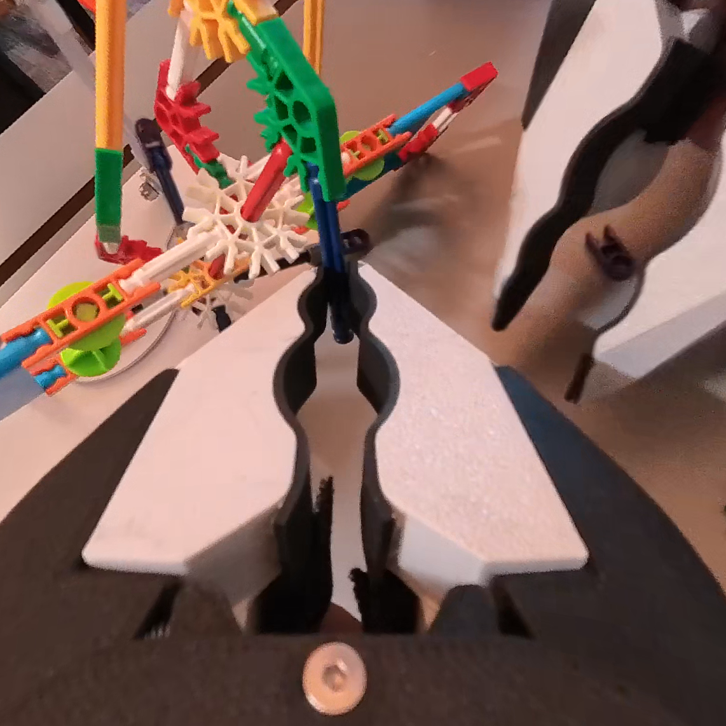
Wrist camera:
Prompt: Which is farther out, the spot at pixel column 315, row 256 or the colourful rod-and-connector model @ column 238, row 175?
Response: As for the spot at pixel column 315, row 256 and the colourful rod-and-connector model @ column 238, row 175, the farther away is the spot at pixel column 315, row 256.

Prompt: Is it the case that the spot at pixel column 591, row 219 is closer to the camera than the spot at pixel column 276, row 463?
Response: no

Prompt: Check: the spot at pixel column 230, row 92 nearer than 20 centimeters to camera?
Response: no

Prompt: Is the spot at pixel column 328, row 147 further back in the scene than the spot at pixel column 487, row 503?
Response: yes

